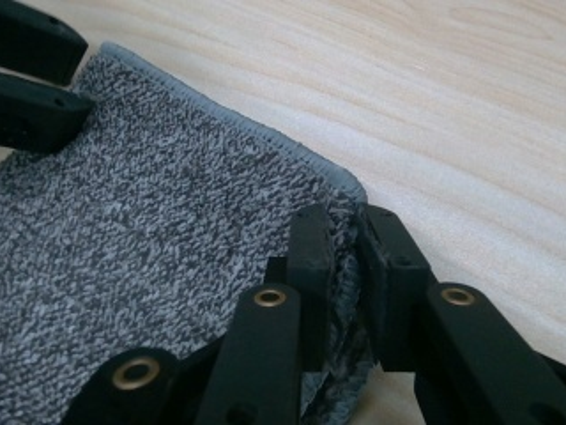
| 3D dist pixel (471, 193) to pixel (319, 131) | 54 millimetres. |
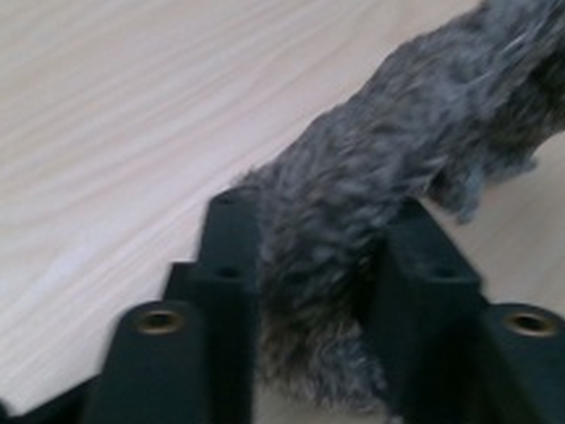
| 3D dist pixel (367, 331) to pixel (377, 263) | 14 millimetres. |
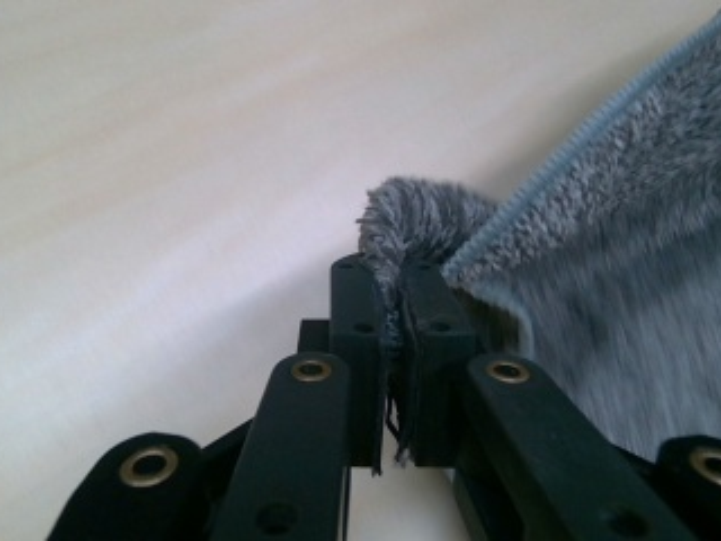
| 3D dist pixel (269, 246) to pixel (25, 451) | 112 millimetres. |
